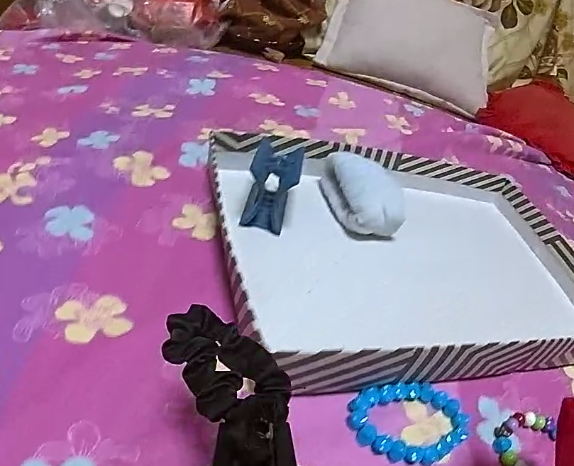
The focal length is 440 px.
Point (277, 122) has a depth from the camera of 49 centimeters.
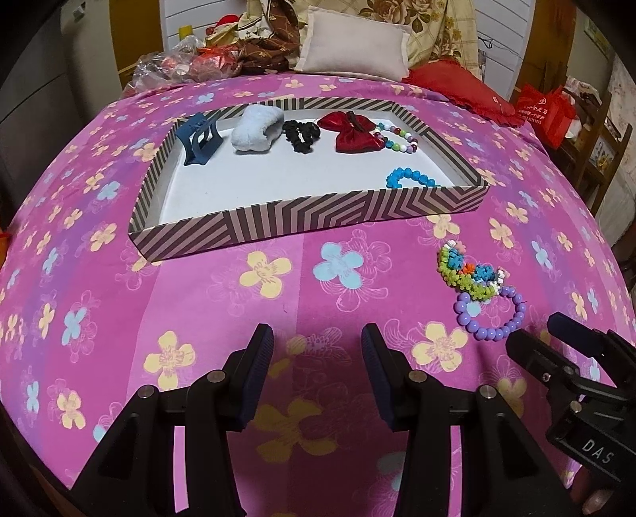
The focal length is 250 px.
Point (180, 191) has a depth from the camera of 21 centimeters.
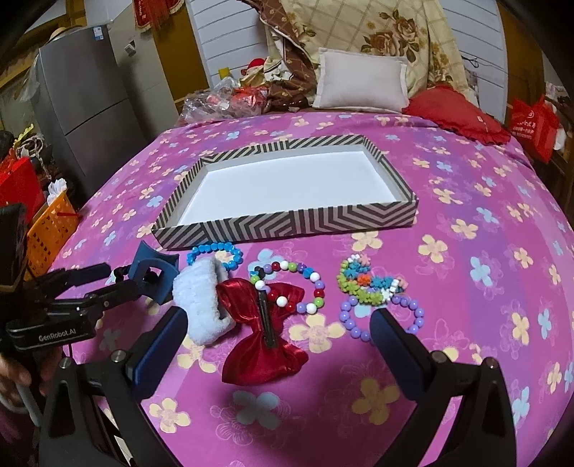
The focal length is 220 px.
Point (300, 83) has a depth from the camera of 75 centimeters.
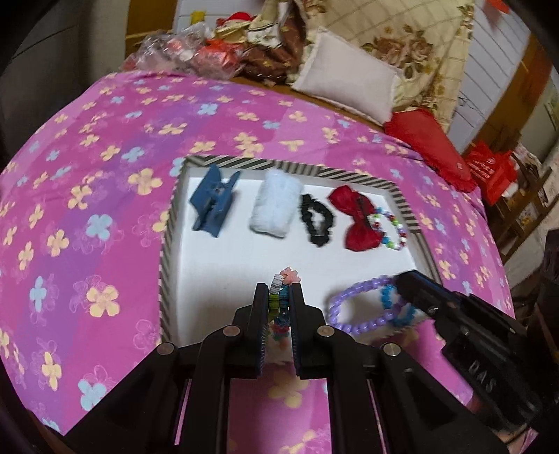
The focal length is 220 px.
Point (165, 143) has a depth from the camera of 29 centimeters.
